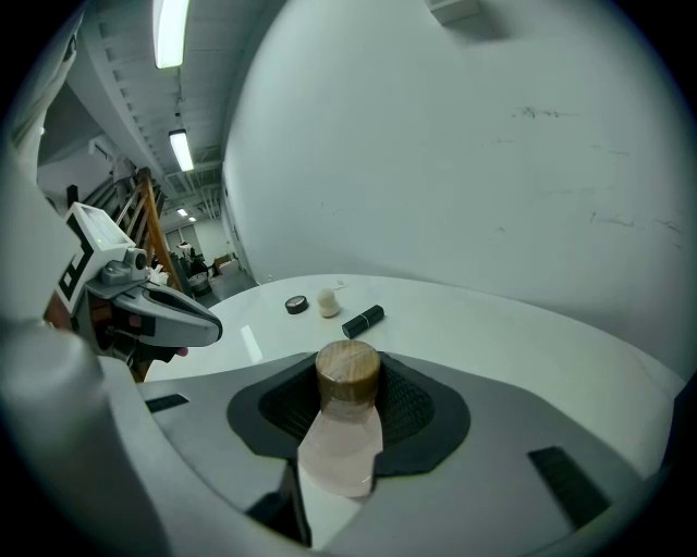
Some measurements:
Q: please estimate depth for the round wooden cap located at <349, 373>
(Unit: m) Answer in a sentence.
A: Relative to the camera, the round wooden cap located at <349, 373> sits at a depth of 0.073 meters.
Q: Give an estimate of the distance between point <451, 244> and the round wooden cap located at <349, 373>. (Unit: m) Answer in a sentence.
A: The distance separating point <451, 244> and the round wooden cap located at <349, 373> is roughly 0.306 meters.
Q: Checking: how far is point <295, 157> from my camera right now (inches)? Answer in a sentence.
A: The z-distance from the camera to point <295, 157> is 21.7 inches.
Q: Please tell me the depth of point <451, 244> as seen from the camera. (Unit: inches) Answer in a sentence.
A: The range from the camera to point <451, 244> is 11.1 inches.
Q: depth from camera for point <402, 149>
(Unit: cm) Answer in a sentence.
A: In camera coordinates, point <402, 149> has a depth of 27.6 centimeters.
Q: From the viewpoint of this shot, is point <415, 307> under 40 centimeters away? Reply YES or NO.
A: YES.
